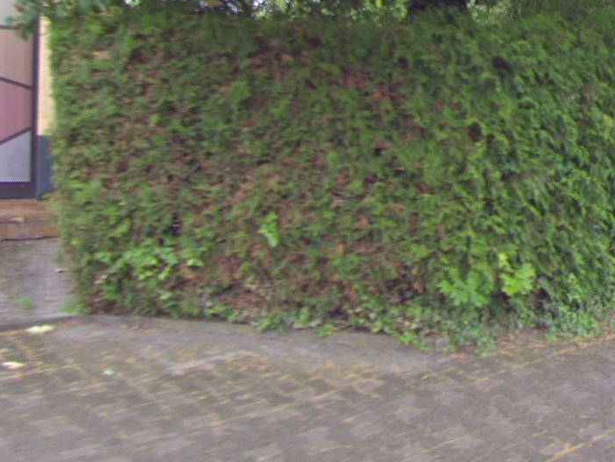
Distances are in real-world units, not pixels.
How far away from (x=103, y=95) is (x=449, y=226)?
7.44 feet

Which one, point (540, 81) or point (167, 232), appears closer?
point (540, 81)

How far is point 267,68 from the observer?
16.9ft

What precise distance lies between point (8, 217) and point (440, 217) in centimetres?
433

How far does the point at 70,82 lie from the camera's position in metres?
5.68

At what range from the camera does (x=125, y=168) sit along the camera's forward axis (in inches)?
220

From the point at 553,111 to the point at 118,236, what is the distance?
2.81m

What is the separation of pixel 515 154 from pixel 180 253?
2.15m

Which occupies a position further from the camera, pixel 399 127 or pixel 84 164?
pixel 84 164

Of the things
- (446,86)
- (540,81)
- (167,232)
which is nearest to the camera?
(446,86)

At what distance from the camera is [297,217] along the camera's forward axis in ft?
17.1

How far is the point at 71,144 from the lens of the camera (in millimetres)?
5703

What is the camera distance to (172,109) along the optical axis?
538 cm

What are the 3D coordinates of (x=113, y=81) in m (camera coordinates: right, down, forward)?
(-1.18, -0.89, 5.50)

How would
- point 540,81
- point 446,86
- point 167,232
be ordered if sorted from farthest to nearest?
point 167,232 > point 540,81 > point 446,86

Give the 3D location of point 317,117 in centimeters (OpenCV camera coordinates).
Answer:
(7, -64, 507)

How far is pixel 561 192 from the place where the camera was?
5282 mm

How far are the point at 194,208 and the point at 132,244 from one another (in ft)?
1.55

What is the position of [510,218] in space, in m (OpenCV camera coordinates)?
(1.21, -0.06, 5.08)

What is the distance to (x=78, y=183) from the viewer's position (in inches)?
223

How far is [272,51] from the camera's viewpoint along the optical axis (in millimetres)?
5133

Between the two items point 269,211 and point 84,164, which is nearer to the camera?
point 269,211

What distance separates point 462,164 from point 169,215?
183 centimetres
